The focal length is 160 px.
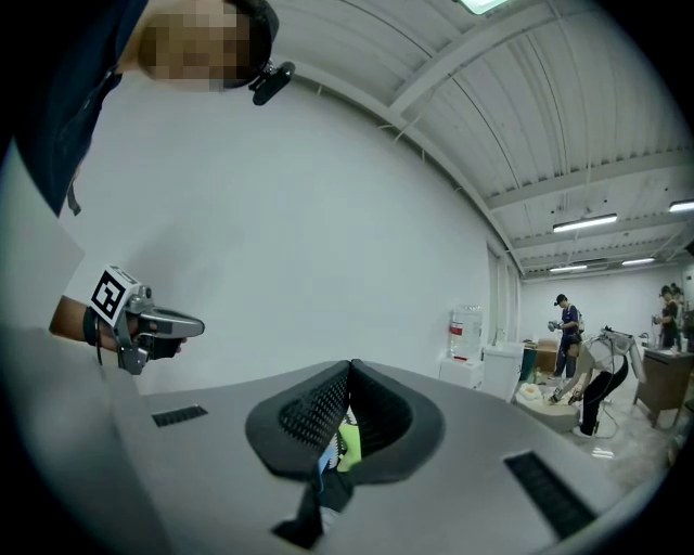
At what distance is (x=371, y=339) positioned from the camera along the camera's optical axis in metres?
0.880

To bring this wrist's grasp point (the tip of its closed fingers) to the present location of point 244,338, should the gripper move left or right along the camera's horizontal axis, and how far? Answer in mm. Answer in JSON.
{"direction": "left", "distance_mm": 422}

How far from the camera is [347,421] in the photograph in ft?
2.257

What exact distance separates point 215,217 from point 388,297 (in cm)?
99.0

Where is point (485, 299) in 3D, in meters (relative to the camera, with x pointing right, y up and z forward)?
(1.844, -0.273, 1.813)

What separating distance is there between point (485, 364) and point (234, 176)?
10.079 ft

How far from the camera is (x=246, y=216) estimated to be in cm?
63.5

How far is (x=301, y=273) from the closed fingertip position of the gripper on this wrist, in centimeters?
66.6

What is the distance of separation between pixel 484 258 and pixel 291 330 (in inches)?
101.54

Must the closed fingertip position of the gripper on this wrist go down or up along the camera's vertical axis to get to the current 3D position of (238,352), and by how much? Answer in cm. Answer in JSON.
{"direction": "down", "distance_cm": 25.1}

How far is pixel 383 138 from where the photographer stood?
3.794 ft

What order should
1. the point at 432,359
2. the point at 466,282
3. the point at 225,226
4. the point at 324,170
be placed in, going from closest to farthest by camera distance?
the point at 225,226
the point at 324,170
the point at 432,359
the point at 466,282

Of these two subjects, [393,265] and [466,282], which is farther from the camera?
[466,282]

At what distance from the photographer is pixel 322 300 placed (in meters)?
0.770

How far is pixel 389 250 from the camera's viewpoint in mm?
1013

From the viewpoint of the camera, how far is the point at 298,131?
2.576 ft

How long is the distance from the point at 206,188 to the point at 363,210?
84.2cm

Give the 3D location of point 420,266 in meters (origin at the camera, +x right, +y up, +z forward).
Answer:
(0.532, 0.099, 1.147)

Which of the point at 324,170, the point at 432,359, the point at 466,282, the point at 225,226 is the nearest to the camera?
the point at 225,226

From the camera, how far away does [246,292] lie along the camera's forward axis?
614mm

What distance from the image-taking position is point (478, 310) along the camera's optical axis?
1.115m

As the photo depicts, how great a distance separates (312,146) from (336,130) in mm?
306

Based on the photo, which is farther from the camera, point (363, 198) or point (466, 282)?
point (466, 282)

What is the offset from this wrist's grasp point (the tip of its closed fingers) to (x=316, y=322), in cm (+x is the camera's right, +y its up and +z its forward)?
(-14.3, -14.9, 63.7)

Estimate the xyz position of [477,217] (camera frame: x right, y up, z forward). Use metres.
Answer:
(1.978, 0.952, 2.024)

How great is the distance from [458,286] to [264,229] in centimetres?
166.2
